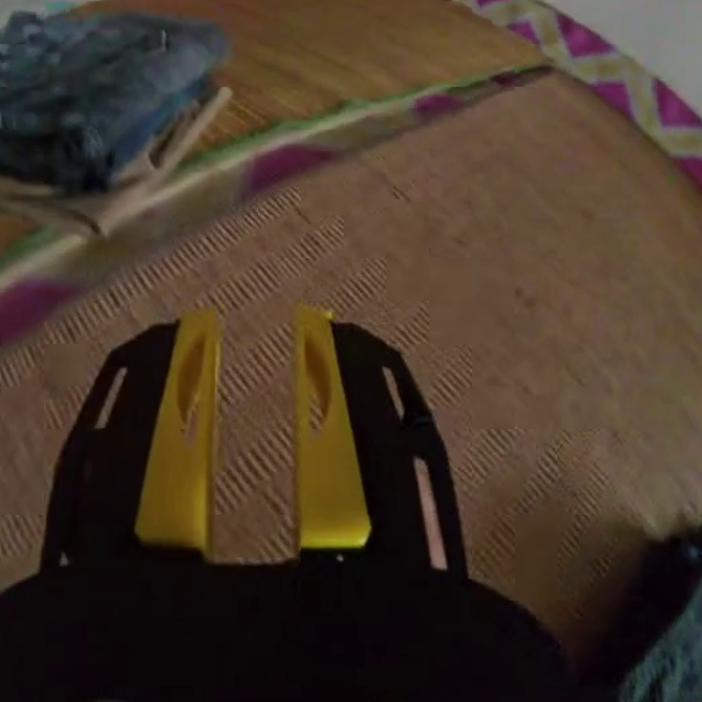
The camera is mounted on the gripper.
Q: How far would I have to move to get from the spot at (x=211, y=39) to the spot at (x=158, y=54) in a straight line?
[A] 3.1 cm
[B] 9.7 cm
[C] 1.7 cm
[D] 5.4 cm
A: B
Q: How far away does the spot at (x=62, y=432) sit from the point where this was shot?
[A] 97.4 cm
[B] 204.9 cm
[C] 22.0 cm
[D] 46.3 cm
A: C
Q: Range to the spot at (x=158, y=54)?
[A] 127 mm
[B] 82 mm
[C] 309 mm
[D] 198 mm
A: C
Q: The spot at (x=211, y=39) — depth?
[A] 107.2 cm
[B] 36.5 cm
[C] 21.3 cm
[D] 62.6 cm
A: B
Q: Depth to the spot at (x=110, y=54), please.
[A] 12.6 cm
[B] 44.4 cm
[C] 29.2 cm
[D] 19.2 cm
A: C
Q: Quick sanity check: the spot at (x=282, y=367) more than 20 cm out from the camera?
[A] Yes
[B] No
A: A
